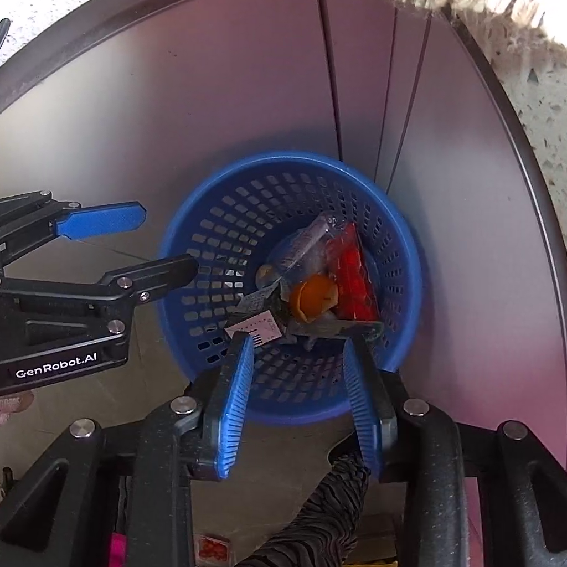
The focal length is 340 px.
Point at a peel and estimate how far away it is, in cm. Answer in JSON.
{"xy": [316, 294], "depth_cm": 45.9}
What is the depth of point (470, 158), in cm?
16.4
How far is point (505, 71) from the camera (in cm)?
6.6
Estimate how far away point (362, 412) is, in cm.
8.4
